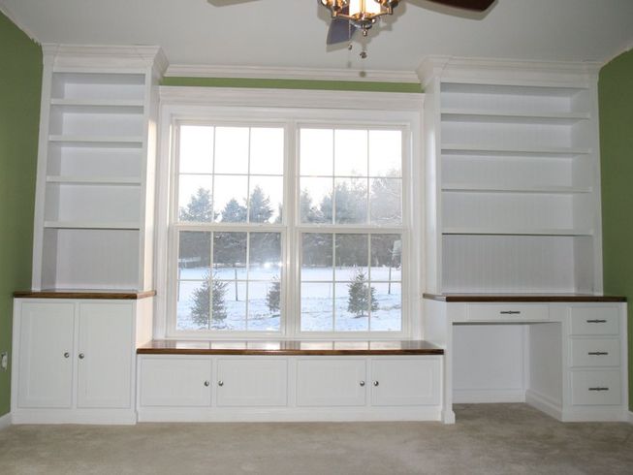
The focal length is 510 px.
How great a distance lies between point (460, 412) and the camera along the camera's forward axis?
3.77 metres

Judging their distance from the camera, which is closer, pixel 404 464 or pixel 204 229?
pixel 404 464

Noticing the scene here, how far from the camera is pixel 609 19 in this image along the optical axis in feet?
10.8

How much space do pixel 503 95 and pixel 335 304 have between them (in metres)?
2.18

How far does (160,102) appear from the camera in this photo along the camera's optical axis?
3.98m

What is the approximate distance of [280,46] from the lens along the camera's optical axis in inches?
144

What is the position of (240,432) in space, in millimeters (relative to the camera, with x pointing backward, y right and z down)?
(-3253, -483, 1248)

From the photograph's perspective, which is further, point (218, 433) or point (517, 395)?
point (517, 395)

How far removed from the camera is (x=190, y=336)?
12.9 ft

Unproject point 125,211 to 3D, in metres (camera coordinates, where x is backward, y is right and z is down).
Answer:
(-3.93, -1.48, -0.20)

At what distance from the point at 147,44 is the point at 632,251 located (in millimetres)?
3718

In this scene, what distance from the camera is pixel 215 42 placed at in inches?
142

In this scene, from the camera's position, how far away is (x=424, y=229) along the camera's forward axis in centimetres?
407

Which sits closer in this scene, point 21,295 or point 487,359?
point 21,295

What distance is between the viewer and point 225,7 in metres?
3.17

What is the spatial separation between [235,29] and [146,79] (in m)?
0.79

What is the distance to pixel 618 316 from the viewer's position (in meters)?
3.64

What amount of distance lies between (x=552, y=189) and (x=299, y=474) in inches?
109

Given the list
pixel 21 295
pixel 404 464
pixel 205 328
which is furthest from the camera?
pixel 205 328

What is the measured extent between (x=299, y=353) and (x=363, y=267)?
0.95 m

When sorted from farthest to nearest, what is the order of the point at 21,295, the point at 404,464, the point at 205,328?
the point at 205,328 > the point at 21,295 > the point at 404,464

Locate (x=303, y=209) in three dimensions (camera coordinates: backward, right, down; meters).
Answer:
(-4.10, -0.10, -0.22)

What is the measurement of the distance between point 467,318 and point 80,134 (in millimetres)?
3225
